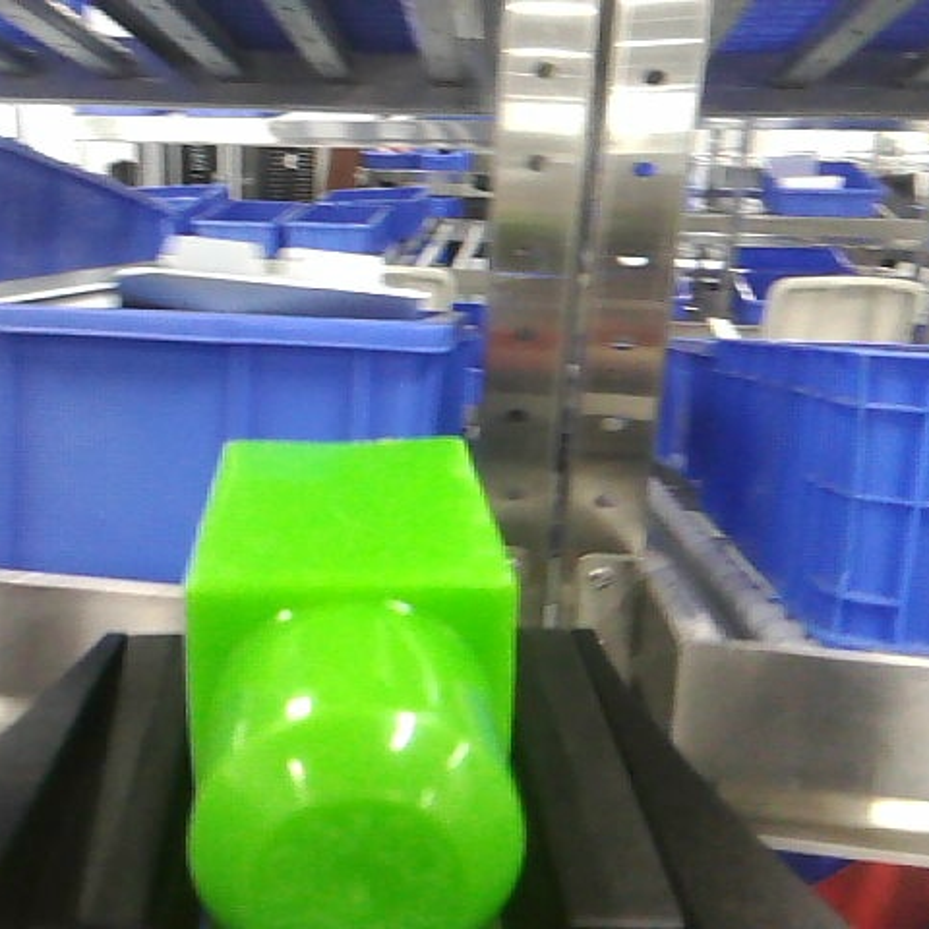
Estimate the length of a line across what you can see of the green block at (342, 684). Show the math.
Real span: about 3.2 cm
Edge pixels: (186, 686), (513, 682)
Span in the image = sqrt((513 - 186)^2 + (686 - 682)^2) = 327 px
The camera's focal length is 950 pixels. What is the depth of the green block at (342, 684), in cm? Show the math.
Distance = focal length * real span / span in the image = 950 * 3.2 / 327 = 9.3 cm
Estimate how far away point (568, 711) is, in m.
0.099
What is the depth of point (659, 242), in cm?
55.2
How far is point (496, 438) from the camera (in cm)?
58.2
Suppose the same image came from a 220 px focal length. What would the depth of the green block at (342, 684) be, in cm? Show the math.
Distance = focal length * real span / span in the image = 220 * 3.2 / 327 = 2.2 cm
